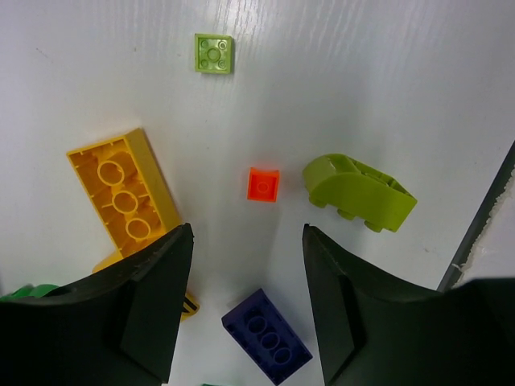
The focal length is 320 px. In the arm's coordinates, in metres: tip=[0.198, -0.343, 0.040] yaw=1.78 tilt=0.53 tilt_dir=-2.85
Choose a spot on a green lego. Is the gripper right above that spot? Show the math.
Green lego: at (339, 181)
Where the gripper would land: (251, 205)
Gap right in the image ≈ 0.043 m
Gap up in the image ≈ 0.024 m
Image right, in the arm's axes = (cos(yaw), sin(yaw)) = (cos(1.78), sin(1.78)) = (-0.208, 0.978)
Image up, in the arm's axes = (-sin(yaw), cos(yaw)) = (-0.978, -0.208)
Move = gap right × image right + gap up × image up = 0.043 × (-0.208, 0.978) + 0.024 × (-0.978, -0.208) = (-0.032, 0.037) m
Target = tip + move = (0.198, -0.343) + (-0.032, 0.037) = (0.166, -0.306) m
Length of the move = √((-0.032)² + 0.037²) = 0.049 m
Lined up (within 0.02 m)? 0.049 ≥ 0.02, so no
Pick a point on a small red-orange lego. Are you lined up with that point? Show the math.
Small red-orange lego: at (263, 182)
Where the gripper would land: (251, 205)
Gap right in the image ≈ 0.007 m
Gap up in the image ≈ 0.016 m
Image right, in the arm's axes = (cos(yaw), sin(yaw)) = (cos(1.78), sin(1.78)) = (-0.208, 0.978)
Image up, in the arm's axes = (-sin(yaw), cos(yaw)) = (-0.978, -0.208)
Move = gap right × image right + gap up × image up = 0.007 × (-0.208, 0.978) + 0.016 × (-0.978, -0.208) = (-0.017, 0.004) m
Target = tip + move = (0.198, -0.343) + (-0.017, 0.004) = (0.181, -0.339) m
Length of the move = √((-0.017)² + 0.004²) = 0.017 m
Lined up (within 0.02 m)? 0.017 < 0.02, so yes
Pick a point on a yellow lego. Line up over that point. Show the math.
Yellow lego: at (117, 169)
Where the gripper would land: (251, 205)
Gap right in the image ≈ -0.064 m
Gap up in the image ≈ 0.027 m
Image right, in the arm's axes = (cos(yaw), sin(yaw)) = (cos(1.78), sin(1.78)) = (-0.208, 0.978)
Image up, in the arm's axes = (-sin(yaw), cos(yaw)) = (-0.978, -0.208)
Move = gap right × image right + gap up × image up = -0.064 × (-0.208, 0.978) + 0.027 × (-0.978, -0.208) = (-0.013, -0.068) m
Target = tip + move = (0.198, -0.343) + (-0.013, -0.068) = (0.185, -0.411) m
Length of the move = √((-0.013)² + (-0.068)²) = 0.069 m
Lined up to begin with (within 0.02 m)? 0.069 ≥ 0.02, so no
